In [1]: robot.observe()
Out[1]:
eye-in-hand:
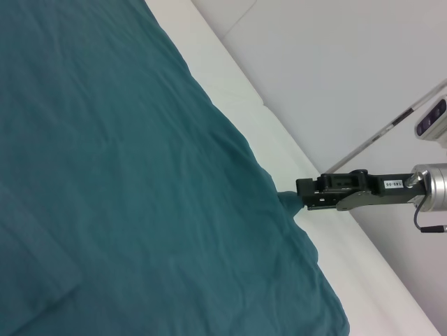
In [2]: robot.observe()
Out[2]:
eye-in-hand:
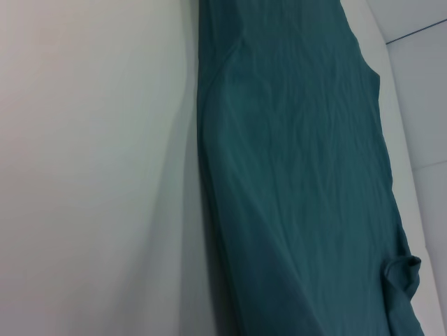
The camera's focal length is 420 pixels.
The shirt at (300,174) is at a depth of 36.4 centimetres.
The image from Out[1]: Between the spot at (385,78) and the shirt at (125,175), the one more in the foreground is the shirt at (125,175).
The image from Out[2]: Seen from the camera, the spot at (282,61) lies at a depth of 40.0 centimetres.
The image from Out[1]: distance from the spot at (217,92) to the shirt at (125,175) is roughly 36.6 centimetres
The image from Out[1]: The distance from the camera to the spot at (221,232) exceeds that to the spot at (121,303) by 14.0 centimetres.
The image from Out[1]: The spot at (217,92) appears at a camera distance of 68.0 centimetres.
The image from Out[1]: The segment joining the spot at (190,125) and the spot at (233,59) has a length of 45.6 centimetres.
